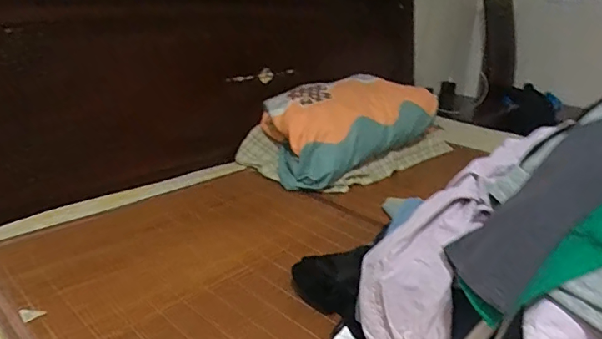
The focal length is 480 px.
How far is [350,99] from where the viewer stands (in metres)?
1.330

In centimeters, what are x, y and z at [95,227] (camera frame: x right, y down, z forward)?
(-44.0, 12.4, 102.1)

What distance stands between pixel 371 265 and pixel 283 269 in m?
0.291

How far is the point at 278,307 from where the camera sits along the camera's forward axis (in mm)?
829

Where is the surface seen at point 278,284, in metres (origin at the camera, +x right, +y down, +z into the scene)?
(-0.041, 0.213, 0.883)

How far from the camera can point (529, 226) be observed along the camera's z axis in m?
0.481

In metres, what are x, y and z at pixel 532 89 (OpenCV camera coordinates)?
(1.271, -0.438, 2.618)

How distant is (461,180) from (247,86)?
978mm

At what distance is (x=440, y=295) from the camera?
588 mm

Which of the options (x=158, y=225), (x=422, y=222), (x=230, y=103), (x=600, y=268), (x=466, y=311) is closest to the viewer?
(x=600, y=268)

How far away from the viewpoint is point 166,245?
980 mm

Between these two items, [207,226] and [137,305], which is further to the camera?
[207,226]

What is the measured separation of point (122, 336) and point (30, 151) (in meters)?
0.452

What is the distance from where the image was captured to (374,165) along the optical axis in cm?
141.0

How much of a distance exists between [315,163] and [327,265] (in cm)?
42.2

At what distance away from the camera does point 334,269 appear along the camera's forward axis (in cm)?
87.3

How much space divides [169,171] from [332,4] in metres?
0.793

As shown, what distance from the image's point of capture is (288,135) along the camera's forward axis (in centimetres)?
133.4

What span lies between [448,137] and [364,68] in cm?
43.2

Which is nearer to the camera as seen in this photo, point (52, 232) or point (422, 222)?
point (422, 222)

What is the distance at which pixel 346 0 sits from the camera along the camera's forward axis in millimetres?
1689

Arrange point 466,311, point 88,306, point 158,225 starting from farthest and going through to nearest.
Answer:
point 158,225
point 88,306
point 466,311

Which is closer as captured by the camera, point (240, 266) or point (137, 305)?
point (137, 305)
